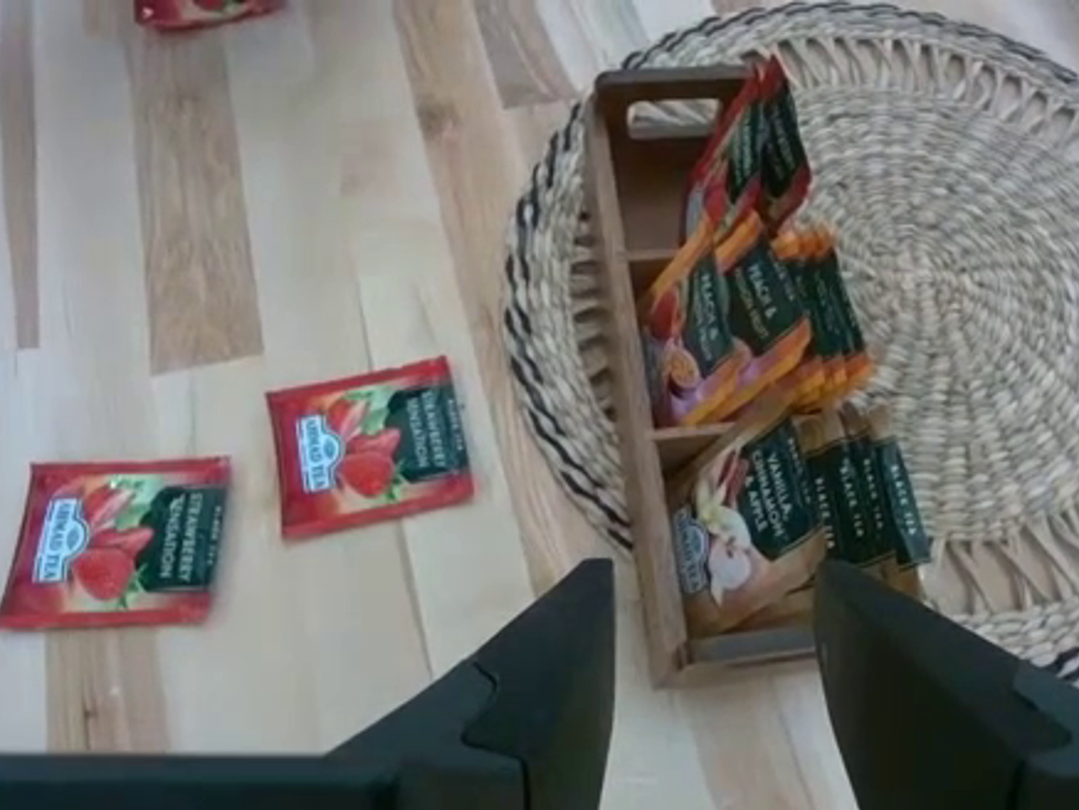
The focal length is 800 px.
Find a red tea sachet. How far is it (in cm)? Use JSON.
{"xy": [119, 542], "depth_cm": 30.4}
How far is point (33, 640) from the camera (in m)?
0.291
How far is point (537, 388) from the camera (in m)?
0.343
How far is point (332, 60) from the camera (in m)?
0.411
